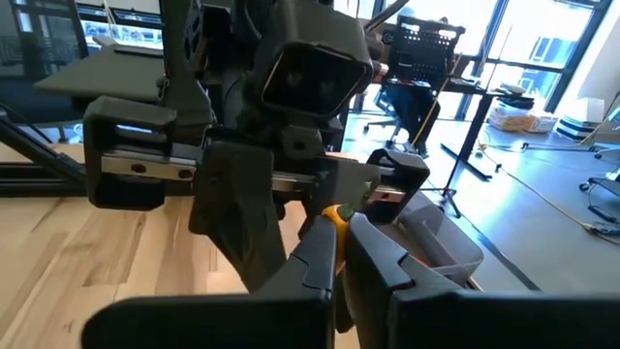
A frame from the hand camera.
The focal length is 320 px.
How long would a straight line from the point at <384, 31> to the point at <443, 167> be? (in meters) About 1.51m
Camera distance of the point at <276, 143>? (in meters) About 0.16m
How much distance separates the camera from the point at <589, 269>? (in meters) About 1.95m
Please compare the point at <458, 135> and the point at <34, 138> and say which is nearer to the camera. The point at <34, 138>
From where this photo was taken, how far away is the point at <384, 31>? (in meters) About 2.12m
